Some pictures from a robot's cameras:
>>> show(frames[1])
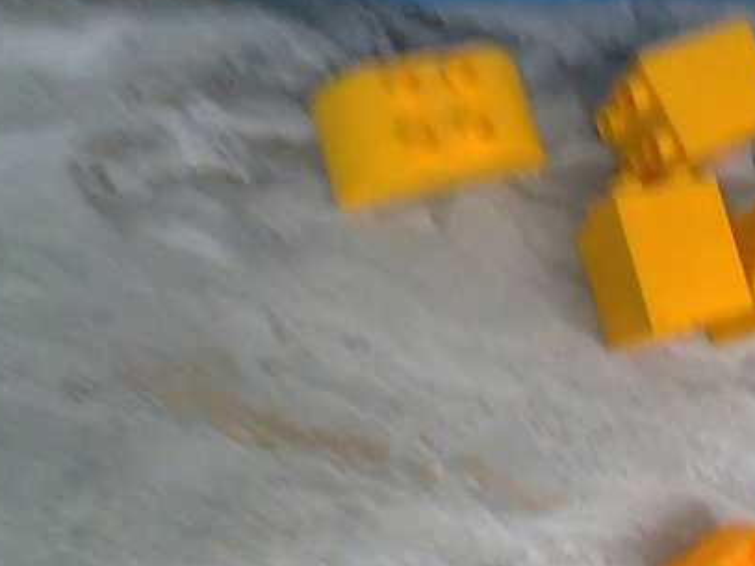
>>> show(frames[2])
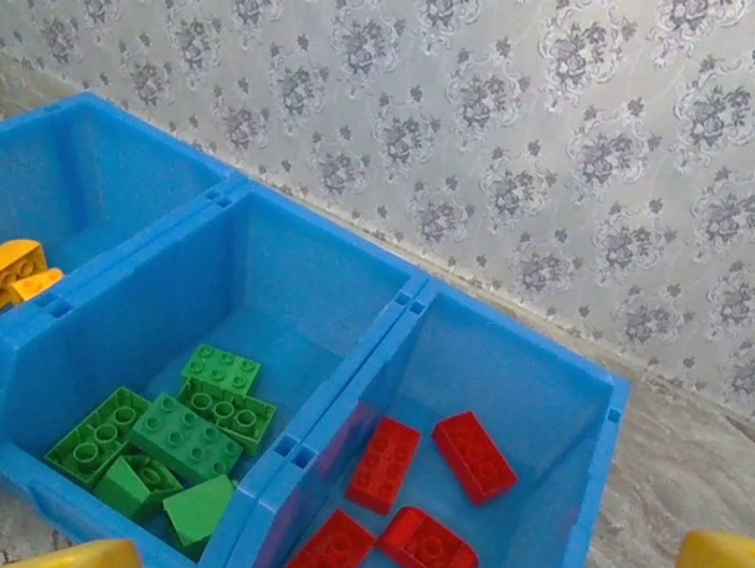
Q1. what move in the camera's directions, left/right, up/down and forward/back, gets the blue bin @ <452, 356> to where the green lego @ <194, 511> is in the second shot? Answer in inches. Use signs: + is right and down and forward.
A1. (-6.1, +3.4, -3.9)

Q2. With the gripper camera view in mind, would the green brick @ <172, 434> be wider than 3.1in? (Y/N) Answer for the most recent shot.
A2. N

